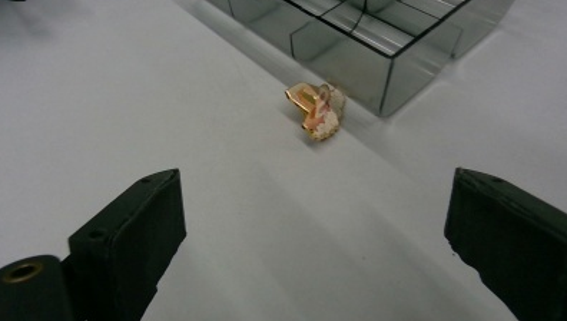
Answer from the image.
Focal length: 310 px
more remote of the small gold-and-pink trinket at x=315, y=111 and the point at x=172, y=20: point at x=172, y=20
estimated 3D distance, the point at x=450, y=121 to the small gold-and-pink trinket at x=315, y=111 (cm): 6.8
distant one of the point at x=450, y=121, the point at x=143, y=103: point at x=143, y=103
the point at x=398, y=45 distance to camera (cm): 18.0
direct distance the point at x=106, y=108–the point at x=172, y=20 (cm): 8.7
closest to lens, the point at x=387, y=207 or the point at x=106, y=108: point at x=387, y=207
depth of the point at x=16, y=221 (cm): 14.8
